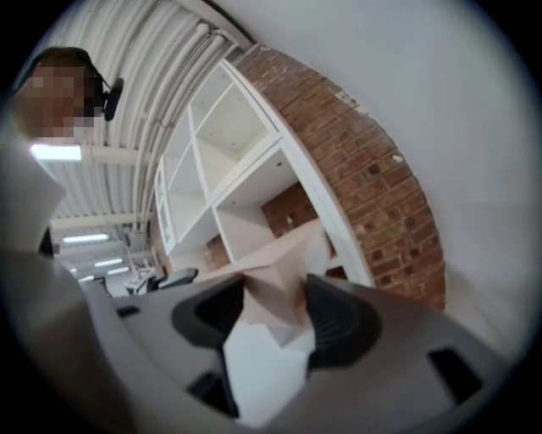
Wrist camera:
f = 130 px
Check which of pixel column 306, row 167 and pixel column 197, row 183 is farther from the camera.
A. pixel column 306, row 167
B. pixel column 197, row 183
B
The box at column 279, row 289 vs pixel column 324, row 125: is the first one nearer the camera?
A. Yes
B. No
A
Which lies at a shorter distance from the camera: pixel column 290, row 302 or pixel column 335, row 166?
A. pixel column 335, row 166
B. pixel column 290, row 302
B
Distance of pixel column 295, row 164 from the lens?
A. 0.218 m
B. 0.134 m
A
